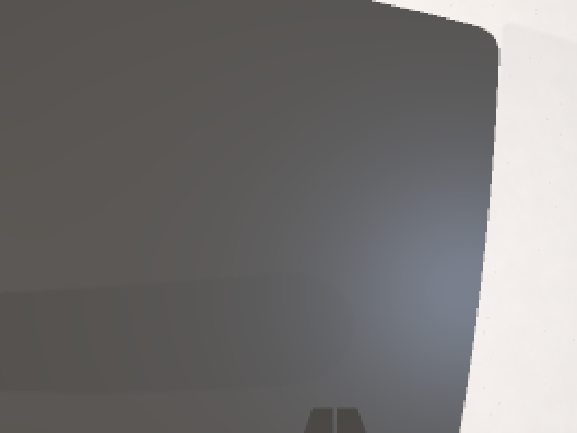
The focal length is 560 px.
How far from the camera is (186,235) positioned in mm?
298

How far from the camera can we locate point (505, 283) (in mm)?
1142

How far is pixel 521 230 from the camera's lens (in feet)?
3.799

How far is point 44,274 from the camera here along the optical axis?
28.9 cm

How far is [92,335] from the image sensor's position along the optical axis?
28.8cm

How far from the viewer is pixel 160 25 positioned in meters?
0.311

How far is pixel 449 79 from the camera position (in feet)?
1.052

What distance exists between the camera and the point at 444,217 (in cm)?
31.1
